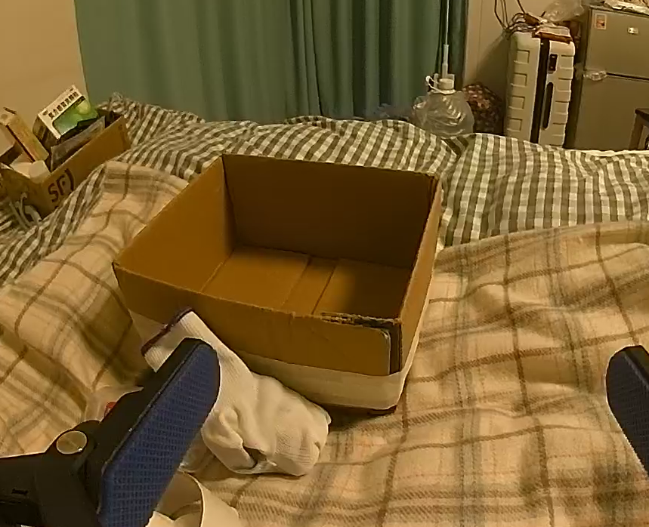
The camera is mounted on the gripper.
What distance separates the spot at 97,415 from the camera (mm)?
=> 294
State how much farther from the camera the spot at 407,77 is than the spot at 90,62. Report lengths in mm.
=> 1297
Which of the spot at 542,57 and the spot at 401,429 is at the front, depth-wise?
=> spot at 401,429
Camera-to-spot at 270,189 range (mm)?
=> 454
Estimate the distance from the camera to the spot at 401,50. Report lengths in mm.
=> 2219
How far off is the spot at 407,77 from the spot at 90,62 (mm)?
=> 1740
Measure how far the spot at 542,57 and the spot at 270,189 are from each other. Report lengths in mm.
=> 1722
